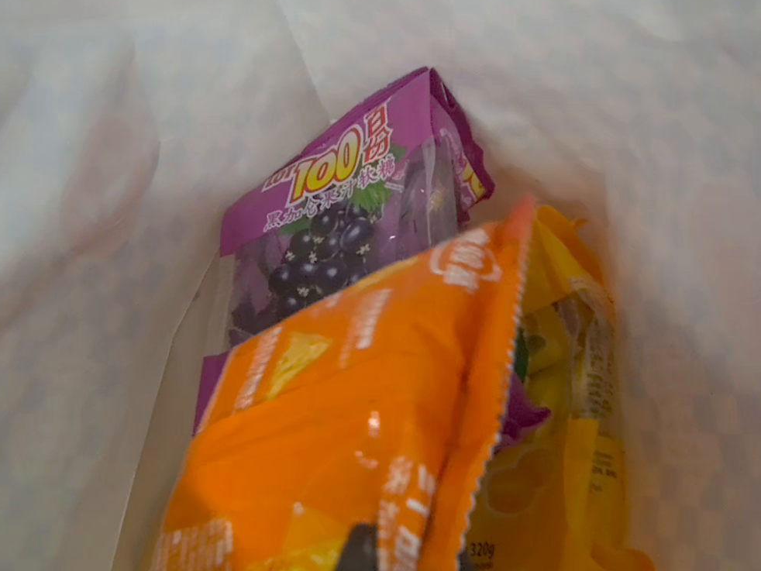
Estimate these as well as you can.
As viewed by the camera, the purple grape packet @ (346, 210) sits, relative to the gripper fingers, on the left.
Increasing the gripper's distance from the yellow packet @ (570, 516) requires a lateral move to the left.
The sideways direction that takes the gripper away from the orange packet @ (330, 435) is right.
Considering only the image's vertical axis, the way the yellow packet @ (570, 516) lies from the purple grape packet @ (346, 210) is down.
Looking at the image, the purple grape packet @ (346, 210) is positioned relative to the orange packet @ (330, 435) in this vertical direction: up.
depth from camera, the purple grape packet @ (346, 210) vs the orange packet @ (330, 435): farther
